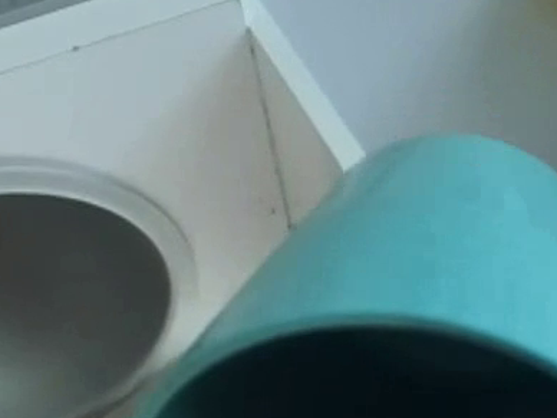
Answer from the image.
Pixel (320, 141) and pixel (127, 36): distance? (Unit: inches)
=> 3.0 inches
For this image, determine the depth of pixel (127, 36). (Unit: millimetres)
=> 354 millimetres
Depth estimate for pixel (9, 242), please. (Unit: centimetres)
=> 45.5 centimetres
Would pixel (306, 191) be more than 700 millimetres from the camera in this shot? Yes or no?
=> No
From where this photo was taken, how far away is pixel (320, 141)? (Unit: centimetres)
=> 32.7 centimetres
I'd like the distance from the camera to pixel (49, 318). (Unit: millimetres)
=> 459 millimetres
